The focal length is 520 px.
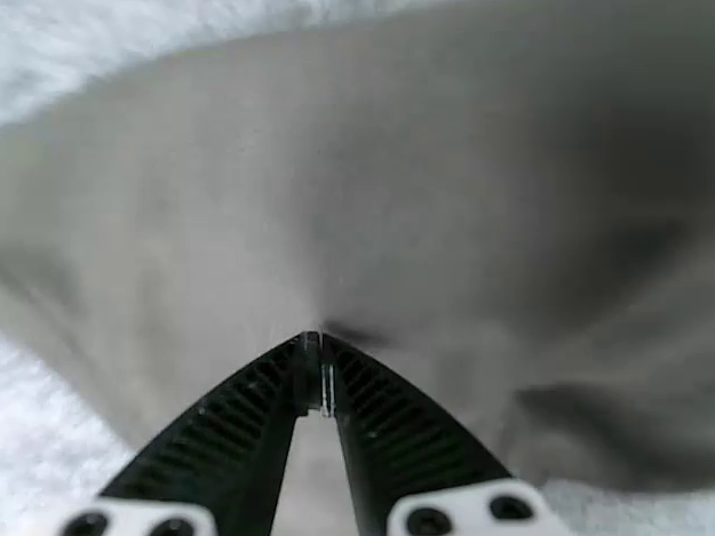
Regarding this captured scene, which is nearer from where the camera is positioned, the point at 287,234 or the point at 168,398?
the point at 287,234

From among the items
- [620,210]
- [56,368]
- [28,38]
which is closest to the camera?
[28,38]

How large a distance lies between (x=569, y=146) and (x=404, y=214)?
0.137ft

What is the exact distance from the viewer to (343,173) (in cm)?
12.6

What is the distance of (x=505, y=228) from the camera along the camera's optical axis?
136 mm

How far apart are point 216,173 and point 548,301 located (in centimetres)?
9.3

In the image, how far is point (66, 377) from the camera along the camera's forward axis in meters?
0.16

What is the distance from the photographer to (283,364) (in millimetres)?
121

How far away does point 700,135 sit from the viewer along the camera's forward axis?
0.406ft

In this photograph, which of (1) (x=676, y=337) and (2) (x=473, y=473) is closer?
(2) (x=473, y=473)

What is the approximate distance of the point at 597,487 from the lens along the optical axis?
0.605ft

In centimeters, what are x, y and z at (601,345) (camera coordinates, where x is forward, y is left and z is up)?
(15.0, -6.9, -2.2)

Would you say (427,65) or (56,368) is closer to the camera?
(427,65)

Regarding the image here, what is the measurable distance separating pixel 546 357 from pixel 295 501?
103mm

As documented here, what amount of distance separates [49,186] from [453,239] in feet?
0.33

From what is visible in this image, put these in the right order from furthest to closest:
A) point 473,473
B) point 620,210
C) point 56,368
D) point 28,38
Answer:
1. point 56,368
2. point 620,210
3. point 28,38
4. point 473,473

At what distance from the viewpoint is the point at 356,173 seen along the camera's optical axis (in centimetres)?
12.6

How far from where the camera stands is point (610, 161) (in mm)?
128

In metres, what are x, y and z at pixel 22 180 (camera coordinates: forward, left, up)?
(0.123, 0.081, 0.021)

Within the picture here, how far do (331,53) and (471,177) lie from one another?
45 millimetres

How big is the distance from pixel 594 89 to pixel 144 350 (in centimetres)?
13.7

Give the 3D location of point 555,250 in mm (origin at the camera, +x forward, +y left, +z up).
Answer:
(136, -51, 4)

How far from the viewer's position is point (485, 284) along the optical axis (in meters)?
0.14
